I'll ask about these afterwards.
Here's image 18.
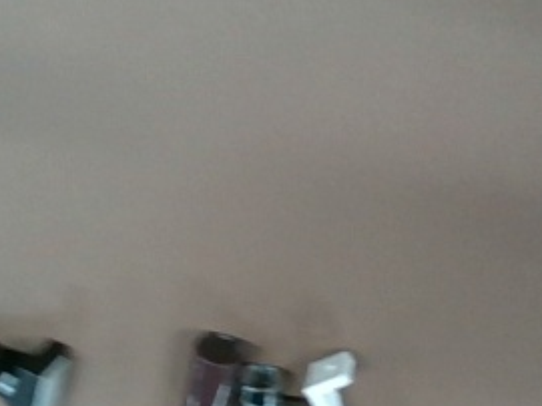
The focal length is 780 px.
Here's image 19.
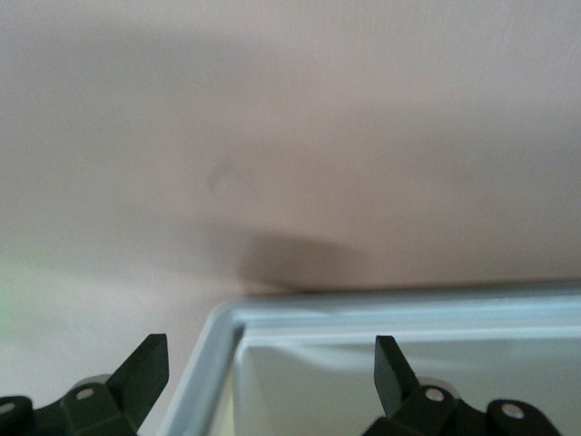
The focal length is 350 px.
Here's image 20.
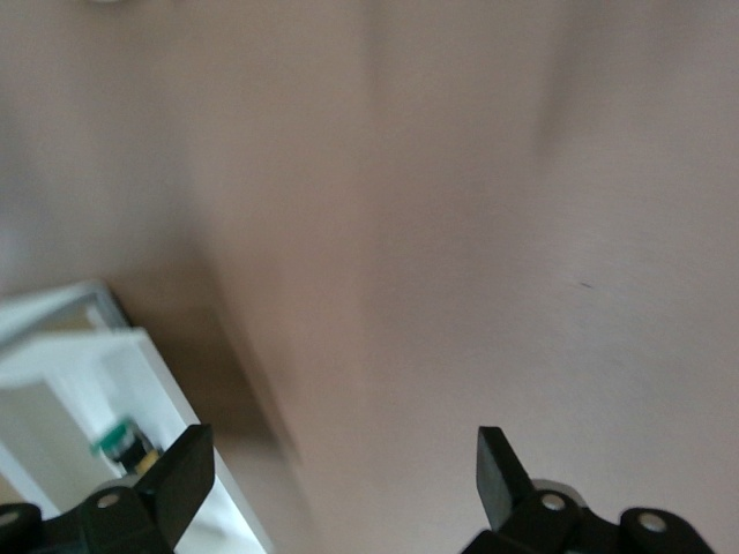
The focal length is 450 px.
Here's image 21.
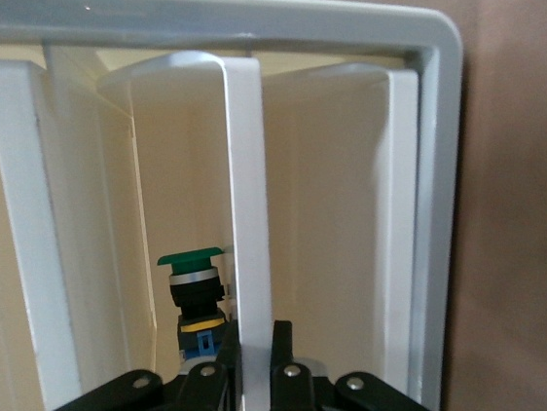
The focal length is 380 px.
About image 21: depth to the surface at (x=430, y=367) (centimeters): 17.0
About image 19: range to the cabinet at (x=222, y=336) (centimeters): 19.0
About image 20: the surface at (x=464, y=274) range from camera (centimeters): 28.4
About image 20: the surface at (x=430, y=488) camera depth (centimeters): 39.7
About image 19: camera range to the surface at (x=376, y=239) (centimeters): 18.5
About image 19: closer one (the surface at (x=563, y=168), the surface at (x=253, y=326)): surface at (x=563, y=168)
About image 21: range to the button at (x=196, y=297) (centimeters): 19.9
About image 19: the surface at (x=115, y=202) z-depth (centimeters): 19.4
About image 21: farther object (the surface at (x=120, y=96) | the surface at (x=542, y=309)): surface at (x=120, y=96)
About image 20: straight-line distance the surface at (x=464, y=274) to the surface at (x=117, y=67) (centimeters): 29.8
